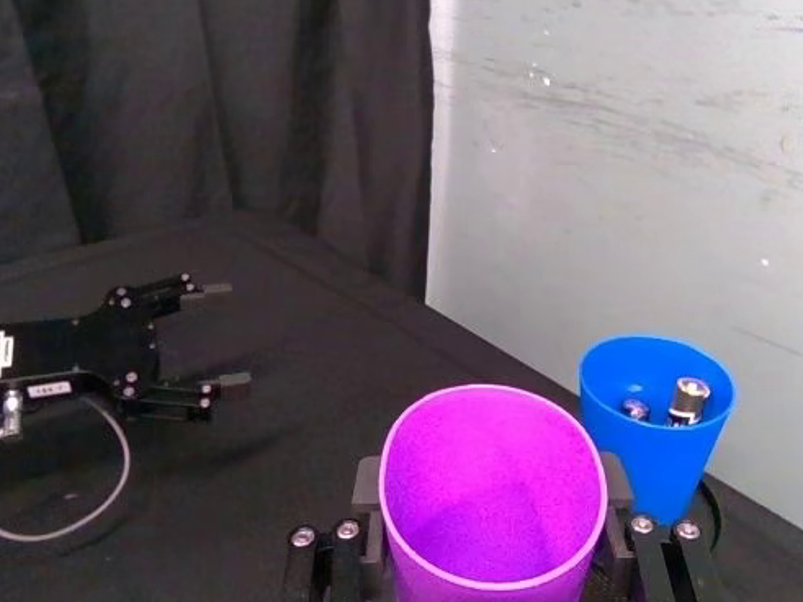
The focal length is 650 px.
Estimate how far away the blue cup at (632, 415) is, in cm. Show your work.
True span ≈ 5.6 cm
Endpoints: (579, 391), (711, 451)
Span in the image = sqrt((711 - 579)^2 + (451 - 391)^2) = 145 px
Distance = focal length * true span / span in the image = 650 * 5.6 / 145 = 25.1 cm
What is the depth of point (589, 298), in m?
0.887
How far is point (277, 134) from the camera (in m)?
0.882
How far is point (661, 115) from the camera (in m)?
0.728
